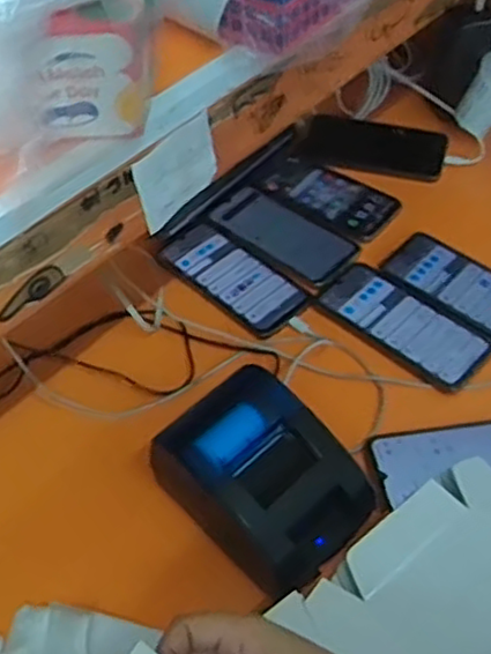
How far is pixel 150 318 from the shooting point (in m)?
0.75

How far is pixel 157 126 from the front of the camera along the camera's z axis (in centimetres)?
40.6

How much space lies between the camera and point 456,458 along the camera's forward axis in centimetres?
65.1

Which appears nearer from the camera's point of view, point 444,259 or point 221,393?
point 221,393

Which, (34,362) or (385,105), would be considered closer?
(34,362)

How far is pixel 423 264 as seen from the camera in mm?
805

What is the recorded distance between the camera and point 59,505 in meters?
0.62

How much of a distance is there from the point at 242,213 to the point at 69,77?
1.685ft

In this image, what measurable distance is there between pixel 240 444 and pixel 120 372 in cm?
18.2

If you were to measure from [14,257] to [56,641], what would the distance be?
1.085ft

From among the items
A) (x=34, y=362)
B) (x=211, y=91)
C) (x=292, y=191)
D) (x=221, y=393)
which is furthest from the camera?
(x=292, y=191)

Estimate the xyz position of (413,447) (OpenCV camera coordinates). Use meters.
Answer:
(0.146, 0.106, 0.664)

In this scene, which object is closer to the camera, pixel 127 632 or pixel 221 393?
pixel 127 632

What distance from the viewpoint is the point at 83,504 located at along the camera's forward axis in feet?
2.02

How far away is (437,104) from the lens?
3.117 feet

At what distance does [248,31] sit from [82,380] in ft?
1.25

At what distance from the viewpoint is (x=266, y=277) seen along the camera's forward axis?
0.80 m

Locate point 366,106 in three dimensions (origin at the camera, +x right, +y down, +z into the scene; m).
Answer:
(0.153, -0.279, 0.973)

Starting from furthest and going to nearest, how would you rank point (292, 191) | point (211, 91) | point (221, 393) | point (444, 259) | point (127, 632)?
1. point (292, 191)
2. point (444, 259)
3. point (221, 393)
4. point (127, 632)
5. point (211, 91)

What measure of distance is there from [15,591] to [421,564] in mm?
313

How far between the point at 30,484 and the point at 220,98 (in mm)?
371

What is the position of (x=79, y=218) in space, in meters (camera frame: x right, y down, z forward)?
(-0.088, -0.057, 0.394)

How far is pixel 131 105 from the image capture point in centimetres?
37.3
